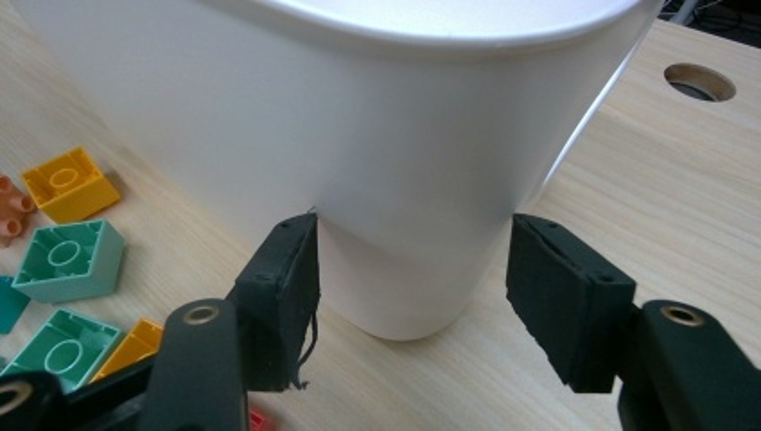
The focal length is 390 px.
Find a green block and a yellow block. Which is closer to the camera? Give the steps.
Green block: at (70, 261), depth ≈ 17.5 cm
Yellow block: at (70, 184), depth ≈ 20.2 cm
Comparison: 17.5 < 20.2
Answer: green block
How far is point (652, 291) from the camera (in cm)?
19.3
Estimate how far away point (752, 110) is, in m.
0.279
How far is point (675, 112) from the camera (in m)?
0.276
